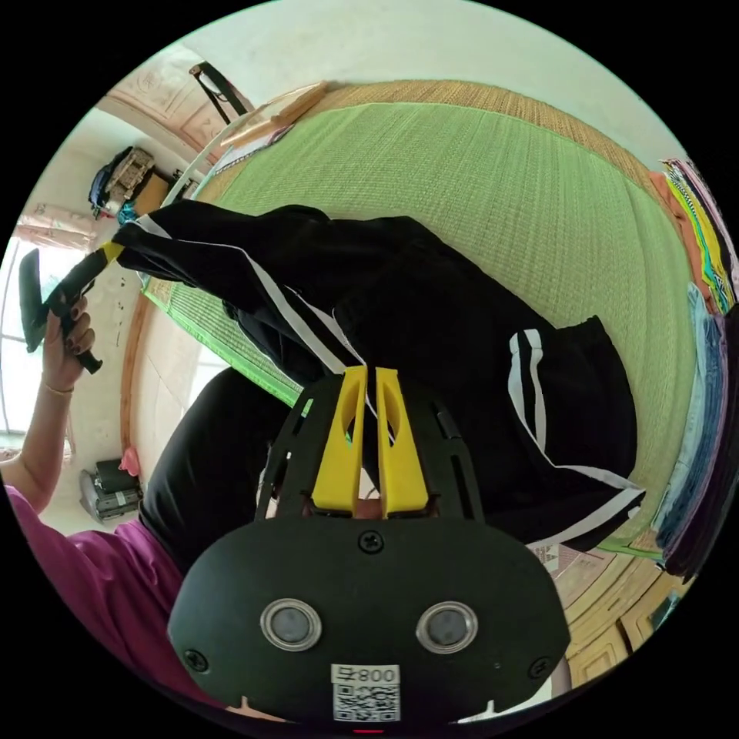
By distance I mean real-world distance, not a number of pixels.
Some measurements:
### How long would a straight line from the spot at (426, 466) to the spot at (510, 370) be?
6.7 inches.

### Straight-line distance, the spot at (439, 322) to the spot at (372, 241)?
4.8 inches.

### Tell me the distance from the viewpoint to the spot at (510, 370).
7.4 inches.

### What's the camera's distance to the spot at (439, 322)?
7.9 inches.

